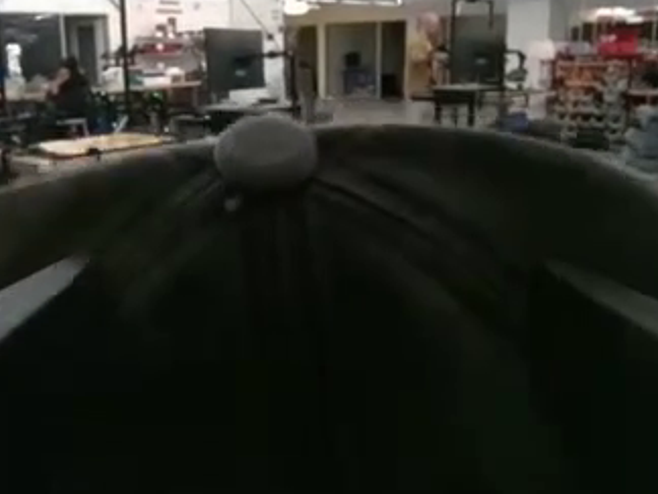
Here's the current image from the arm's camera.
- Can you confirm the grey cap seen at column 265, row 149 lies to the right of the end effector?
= no
